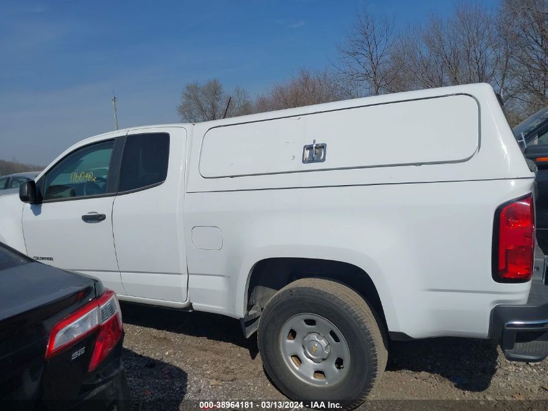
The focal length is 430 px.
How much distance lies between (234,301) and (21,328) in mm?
1692

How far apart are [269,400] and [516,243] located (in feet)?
6.61

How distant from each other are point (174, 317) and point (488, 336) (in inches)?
134

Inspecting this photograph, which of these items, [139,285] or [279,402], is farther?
[139,285]

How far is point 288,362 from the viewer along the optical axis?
3121 mm

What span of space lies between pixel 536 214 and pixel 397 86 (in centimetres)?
1269

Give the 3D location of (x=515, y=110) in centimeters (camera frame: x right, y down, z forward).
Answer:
(894, -351, 1591)

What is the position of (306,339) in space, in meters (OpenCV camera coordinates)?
(0.23, 0.95, 3.03)

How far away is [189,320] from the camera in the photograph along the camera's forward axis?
15.7 feet

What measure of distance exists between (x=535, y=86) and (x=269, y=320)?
58.4ft

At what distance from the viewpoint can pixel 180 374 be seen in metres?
3.59

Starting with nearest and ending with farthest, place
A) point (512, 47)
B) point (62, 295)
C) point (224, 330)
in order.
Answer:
1. point (62, 295)
2. point (224, 330)
3. point (512, 47)

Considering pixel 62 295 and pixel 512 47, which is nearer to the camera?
pixel 62 295

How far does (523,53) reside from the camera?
16.7 meters

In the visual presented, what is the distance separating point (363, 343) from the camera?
278cm

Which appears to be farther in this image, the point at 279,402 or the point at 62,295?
the point at 279,402

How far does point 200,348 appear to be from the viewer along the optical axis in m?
4.07

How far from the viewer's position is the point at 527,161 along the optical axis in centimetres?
275

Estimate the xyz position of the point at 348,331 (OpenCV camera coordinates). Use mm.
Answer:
(491, 824, 2817)

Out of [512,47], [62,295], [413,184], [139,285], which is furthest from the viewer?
[512,47]

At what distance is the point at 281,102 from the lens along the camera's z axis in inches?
791

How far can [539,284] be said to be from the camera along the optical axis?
277 centimetres

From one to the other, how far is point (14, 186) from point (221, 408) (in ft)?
48.9
